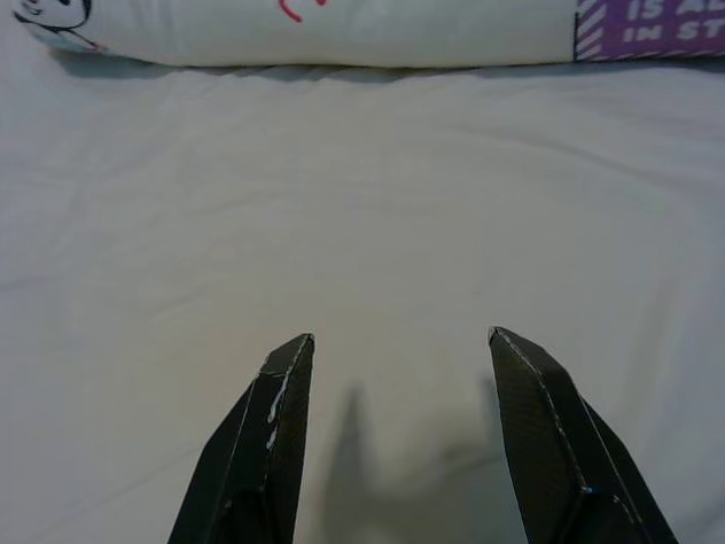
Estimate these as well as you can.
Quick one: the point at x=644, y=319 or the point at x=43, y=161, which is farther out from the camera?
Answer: the point at x=43, y=161
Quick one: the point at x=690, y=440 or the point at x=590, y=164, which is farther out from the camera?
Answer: the point at x=590, y=164
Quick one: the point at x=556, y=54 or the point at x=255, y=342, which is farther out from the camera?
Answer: the point at x=556, y=54
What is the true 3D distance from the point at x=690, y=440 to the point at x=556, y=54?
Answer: approximately 19.5 cm
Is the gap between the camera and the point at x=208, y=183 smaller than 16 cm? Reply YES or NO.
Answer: NO
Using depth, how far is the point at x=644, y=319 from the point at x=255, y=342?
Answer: approximately 14.4 cm
